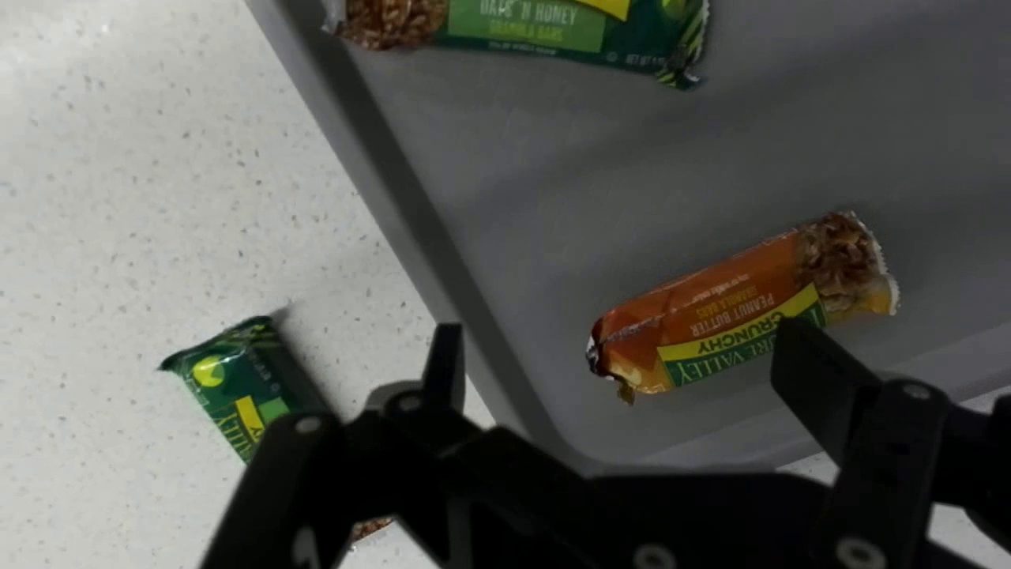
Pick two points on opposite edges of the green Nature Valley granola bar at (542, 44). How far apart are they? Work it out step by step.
Physical span ≈ 12.5 cm
Edges: (358, 44), (702, 44)
Apparent span = 702 - 358 = 344 px
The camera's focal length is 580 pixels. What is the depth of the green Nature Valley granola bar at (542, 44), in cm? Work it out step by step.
Distance from the camera = focal length * physical span / apparent span = 580 * 12.5 / 344 = 21.1 cm
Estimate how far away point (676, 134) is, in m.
0.232
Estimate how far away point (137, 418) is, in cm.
29.0
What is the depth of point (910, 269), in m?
0.255
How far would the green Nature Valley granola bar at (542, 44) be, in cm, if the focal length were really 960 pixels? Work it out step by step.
Distance from the camera = focal length * physical span / apparent span = 960 * 12.5 / 344 = 34.9 cm
